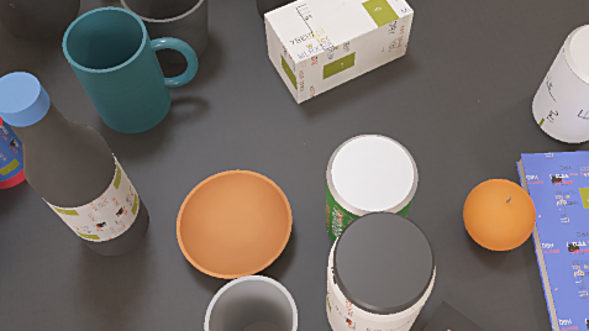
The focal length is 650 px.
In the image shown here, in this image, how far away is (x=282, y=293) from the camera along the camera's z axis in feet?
1.627

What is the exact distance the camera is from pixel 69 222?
542 millimetres

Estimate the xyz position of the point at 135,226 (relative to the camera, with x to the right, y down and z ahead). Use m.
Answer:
(-0.138, 0.053, 0.589)

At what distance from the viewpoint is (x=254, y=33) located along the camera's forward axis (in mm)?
715

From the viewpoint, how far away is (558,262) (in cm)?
57.1

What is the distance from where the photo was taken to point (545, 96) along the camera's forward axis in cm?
61.8

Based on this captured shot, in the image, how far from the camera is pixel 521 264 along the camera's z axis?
1.938 ft

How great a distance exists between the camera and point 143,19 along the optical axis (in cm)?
61.8

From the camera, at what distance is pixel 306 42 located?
616 mm

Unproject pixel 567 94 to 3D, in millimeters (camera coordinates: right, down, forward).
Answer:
(255, -66, 580)

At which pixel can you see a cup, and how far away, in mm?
(252, 324), 575 mm
